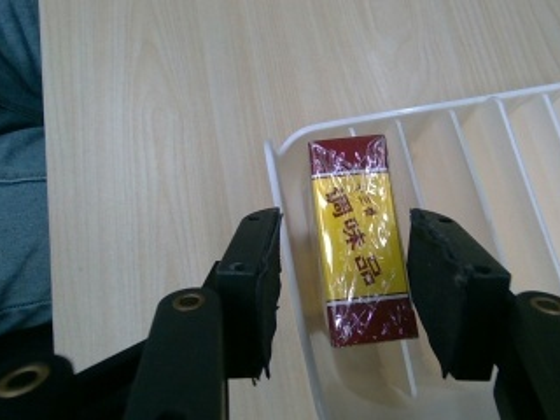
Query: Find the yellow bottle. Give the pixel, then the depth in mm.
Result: Can't see any yellow bottle
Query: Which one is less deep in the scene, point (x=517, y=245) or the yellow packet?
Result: yellow packet
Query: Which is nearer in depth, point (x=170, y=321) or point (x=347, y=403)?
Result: point (x=170, y=321)
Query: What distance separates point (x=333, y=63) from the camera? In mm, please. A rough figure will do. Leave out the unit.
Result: 262
